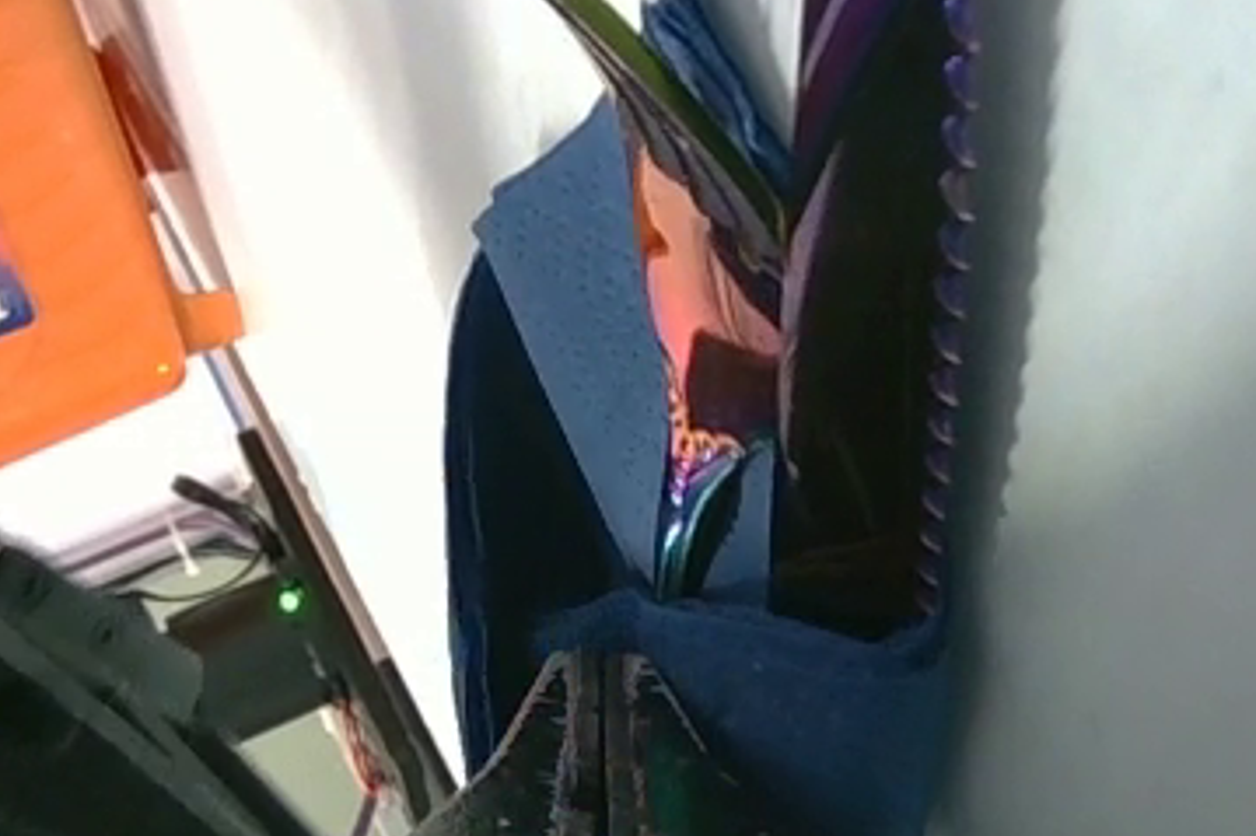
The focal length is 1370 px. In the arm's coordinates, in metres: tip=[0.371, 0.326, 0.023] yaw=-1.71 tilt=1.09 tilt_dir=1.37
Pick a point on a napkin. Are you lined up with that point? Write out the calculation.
Napkin: pixel (593, 309)
Spot straight below the gripper: (702, 628)
Error right in the picture ≈ -0.011 m
Error up in the picture ≈ 0.040 m
Picture right, in the arm's axes = (cos(yaw), sin(yaw)) = (cos(-1.71), sin(-1.71)) = (-0.139, -0.990)
Picture up, in the arm's axes = (-sin(yaw), cos(yaw)) = (0.990, -0.139)
Move = error right × picture right + error up × picture up = -0.011 × (-0.139, -0.990) + 0.040 × (0.990, -0.139) = (0.041, 0.005) m
Target = tip + move = (0.371, 0.326) + (0.041, 0.005) = (0.412, 0.331) m
Length of the move = √(0.041² + 0.005²) = 0.041 m
Lined up (within 0.02 m)? 0.041 ≥ 0.02, so no
